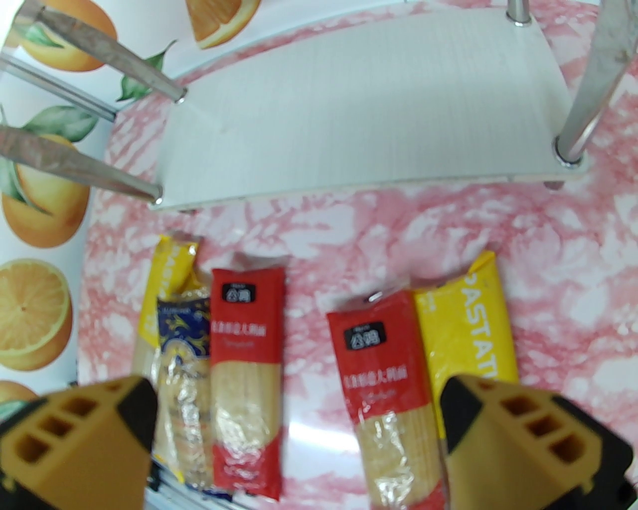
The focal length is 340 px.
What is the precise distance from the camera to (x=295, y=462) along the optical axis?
31.3 centimetres

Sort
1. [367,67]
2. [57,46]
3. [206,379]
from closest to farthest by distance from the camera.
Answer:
[367,67], [206,379], [57,46]

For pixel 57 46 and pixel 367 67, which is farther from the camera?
pixel 57 46

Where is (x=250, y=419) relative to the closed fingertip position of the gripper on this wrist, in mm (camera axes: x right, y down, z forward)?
(-54, 143, 228)

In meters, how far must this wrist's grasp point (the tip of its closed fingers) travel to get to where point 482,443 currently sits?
0.053

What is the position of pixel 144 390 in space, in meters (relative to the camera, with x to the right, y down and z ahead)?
(-0.047, 0.046, 0.086)

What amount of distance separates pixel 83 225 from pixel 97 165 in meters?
0.505

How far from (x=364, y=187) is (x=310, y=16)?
13.98 inches

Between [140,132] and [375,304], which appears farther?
[140,132]

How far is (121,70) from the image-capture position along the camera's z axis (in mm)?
346

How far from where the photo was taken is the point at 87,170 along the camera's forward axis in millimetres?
311

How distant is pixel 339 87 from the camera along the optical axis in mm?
302

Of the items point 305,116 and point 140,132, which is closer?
point 305,116

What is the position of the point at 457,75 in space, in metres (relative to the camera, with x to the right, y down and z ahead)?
(0.142, -0.148, 0.243)

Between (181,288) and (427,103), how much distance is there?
1.184 feet

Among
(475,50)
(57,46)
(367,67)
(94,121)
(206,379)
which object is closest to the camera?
(475,50)

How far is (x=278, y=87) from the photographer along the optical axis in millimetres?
342

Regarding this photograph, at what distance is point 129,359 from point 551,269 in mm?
603

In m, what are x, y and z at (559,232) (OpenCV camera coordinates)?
(0.240, -0.008, 0.232)

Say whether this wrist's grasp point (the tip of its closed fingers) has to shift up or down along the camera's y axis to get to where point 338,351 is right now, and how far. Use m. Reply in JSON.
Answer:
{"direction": "down", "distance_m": 0.052}

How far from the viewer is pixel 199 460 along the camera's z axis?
1.097 feet

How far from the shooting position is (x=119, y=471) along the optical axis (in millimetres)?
62

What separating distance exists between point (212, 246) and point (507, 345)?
0.361 meters

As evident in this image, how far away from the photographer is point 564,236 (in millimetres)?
228

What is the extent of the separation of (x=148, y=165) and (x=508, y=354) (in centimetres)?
60.6

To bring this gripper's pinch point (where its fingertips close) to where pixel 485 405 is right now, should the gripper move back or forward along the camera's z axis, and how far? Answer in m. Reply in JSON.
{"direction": "back", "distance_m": 0.023}

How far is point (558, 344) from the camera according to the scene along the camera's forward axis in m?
0.213
